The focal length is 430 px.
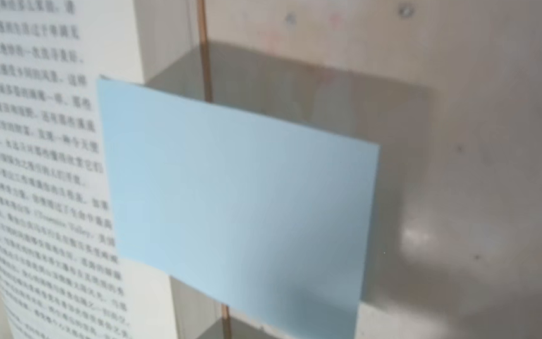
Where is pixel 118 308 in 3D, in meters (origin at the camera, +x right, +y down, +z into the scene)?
(-0.050, 0.043, 0.147)

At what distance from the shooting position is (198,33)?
10.2 cm

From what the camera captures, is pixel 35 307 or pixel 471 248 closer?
pixel 471 248

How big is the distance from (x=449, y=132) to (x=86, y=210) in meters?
0.109

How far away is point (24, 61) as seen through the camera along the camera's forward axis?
0.126m

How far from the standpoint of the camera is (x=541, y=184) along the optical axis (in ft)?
0.229

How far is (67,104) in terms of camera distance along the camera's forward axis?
12.2 cm

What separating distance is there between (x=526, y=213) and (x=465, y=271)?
0.017 metres

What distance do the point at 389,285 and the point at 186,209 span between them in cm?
5.2

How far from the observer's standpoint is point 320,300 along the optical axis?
0.097 m

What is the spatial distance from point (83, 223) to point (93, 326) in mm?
44

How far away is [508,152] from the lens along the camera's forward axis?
7.1 cm

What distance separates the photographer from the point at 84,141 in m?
0.124

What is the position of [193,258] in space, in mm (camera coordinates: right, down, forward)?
(-20, 21, 112)

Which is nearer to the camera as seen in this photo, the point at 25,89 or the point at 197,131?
the point at 197,131

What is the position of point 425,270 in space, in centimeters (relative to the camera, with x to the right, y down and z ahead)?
(3.3, 2.0, 8.9)

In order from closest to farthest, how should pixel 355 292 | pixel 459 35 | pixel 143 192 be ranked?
pixel 459 35 → pixel 355 292 → pixel 143 192

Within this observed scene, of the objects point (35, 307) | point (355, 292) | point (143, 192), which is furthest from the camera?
point (35, 307)

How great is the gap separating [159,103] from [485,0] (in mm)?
72

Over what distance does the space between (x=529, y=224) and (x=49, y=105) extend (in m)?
0.125

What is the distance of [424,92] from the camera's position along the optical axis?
0.077 m

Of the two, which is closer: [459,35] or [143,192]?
[459,35]

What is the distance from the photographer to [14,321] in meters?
0.207
